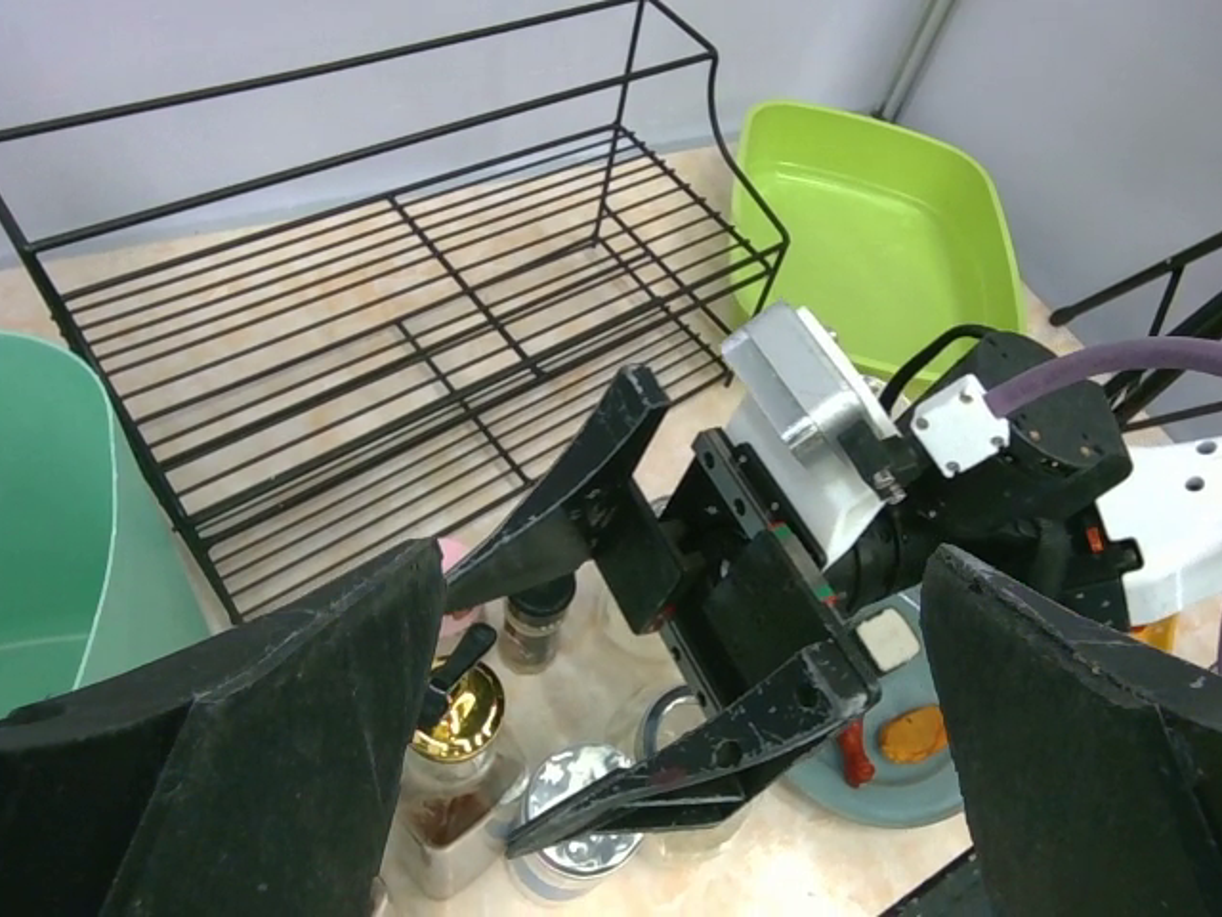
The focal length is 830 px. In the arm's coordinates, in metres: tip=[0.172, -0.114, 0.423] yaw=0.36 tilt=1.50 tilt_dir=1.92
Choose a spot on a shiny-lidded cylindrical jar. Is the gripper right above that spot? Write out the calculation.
Shiny-lidded cylindrical jar: at (461, 793)
Spot straight below the gripper: (527, 899)
Offset right in the image ~ -0.038 m
Offset up in the image ~ 0.006 m
Image right, in the arm's axes = (cos(yaw), sin(yaw)) = (cos(0.36), sin(0.36)) = (0.936, 0.352)
Image up, in the arm's axes = (-sin(yaw), cos(yaw)) = (-0.352, 0.936)
Move = offset right * image right + offset up * image up = -0.038 * (0.936, 0.352) + 0.006 * (-0.352, 0.936) = (-0.038, -0.008) m
Goal = tip + move = (0.172, -0.114) + (-0.038, -0.008) = (0.134, -0.122) m
Distance to move = sqrt((-0.038)**2 + (-0.008)**2) = 0.039 m
Lined up (within 0.02 m)? 0.039 >= 0.02, so no
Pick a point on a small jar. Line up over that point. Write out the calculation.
Small jar: at (533, 610)
Spot straight below the gripper: (527, 899)
Offset right in the image ~ -0.017 m
Offset up in the image ~ 0.135 m
Image right, in the arm's axes = (cos(yaw), sin(yaw)) = (cos(0.36), sin(0.36)) = (0.936, 0.352)
Image up, in the arm's axes = (-sin(yaw), cos(yaw)) = (-0.352, 0.936)
Move = offset right * image right + offset up * image up = -0.017 * (0.936, 0.352) + 0.135 * (-0.352, 0.936) = (-0.063, 0.120) m
Goal = tip + move = (0.172, -0.114) + (-0.063, 0.120) = (0.109, 0.006) m
Distance to move = sqrt((-0.063)**2 + 0.120**2) = 0.136 m
Lined up before moving (within 0.02 m)? 0.136 >= 0.02, so no
